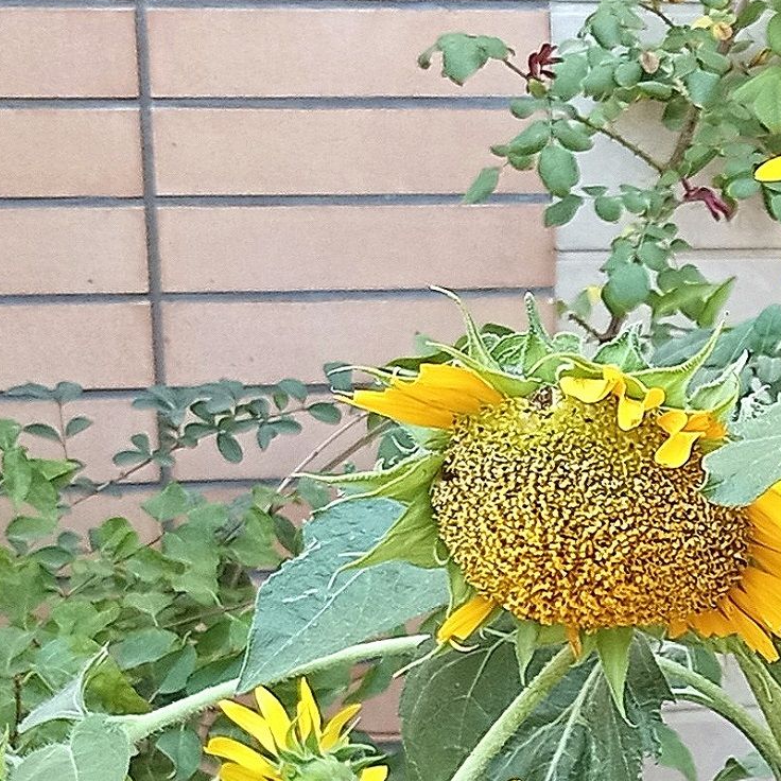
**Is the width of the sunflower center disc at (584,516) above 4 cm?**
yes

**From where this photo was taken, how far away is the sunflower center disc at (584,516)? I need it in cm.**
61.2 cm, roughly.

